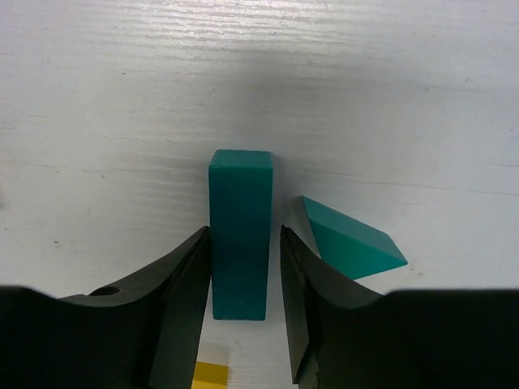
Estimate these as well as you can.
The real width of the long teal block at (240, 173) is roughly 2.4 cm.
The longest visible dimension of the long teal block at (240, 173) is 7.7 cm.
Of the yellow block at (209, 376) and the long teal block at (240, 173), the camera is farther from the yellow block.
